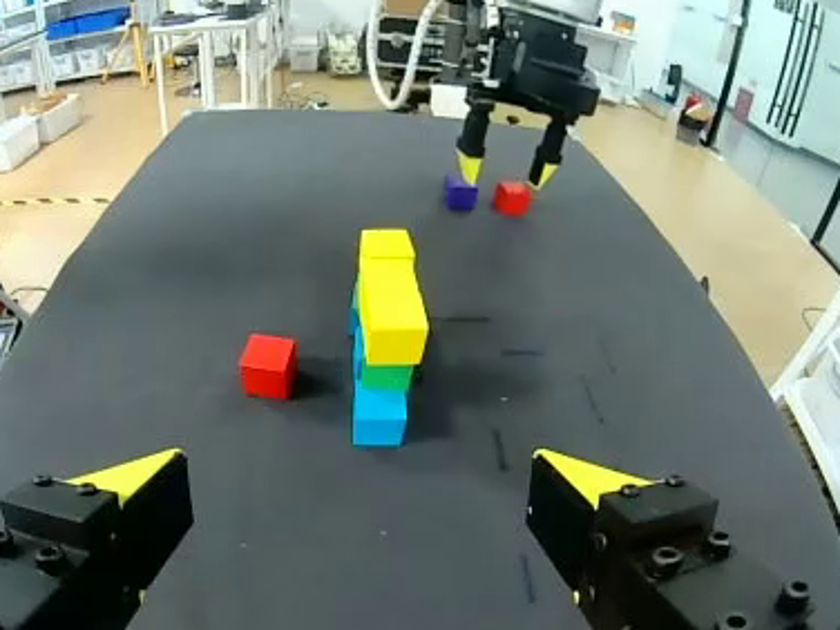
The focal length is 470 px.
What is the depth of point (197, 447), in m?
0.271
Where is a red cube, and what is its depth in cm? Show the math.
Position in the image: (269, 358)
Edges: (263, 397), (272, 335)
Size in the image = √((272 − 263)² + (397 − 335)²) = 63 px
Real size ≈ 4.2 cm
Distance = focal length × real size / size in the image = 470 × 4.2 / 63 = 31.3 cm
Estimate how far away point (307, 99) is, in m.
3.203
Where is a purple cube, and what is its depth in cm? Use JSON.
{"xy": [459, 191], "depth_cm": 50.6}
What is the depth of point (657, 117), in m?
4.089
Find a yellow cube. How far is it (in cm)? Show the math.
Position in the image: (394, 309)
Edges: (360, 312), (425, 312)
Size in the image = 425 − 360 = 65 px
Real size ≈ 3.4 cm
Distance = focal length × real size / size in the image = 470 × 3.4 / 65 = 24.6 cm
